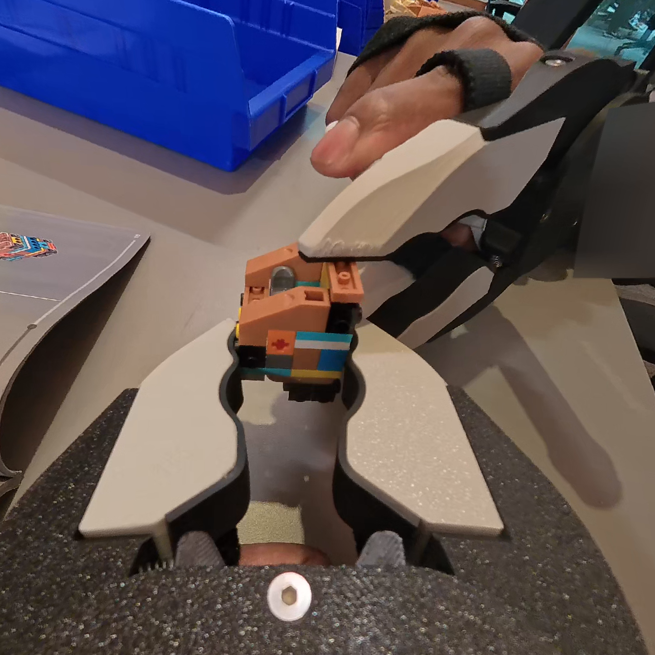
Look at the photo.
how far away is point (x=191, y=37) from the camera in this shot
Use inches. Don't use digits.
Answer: nine inches
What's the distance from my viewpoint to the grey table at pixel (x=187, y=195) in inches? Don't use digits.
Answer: eleven inches
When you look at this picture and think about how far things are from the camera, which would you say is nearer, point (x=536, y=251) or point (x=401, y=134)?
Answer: point (x=401, y=134)
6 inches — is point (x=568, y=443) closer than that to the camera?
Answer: nope
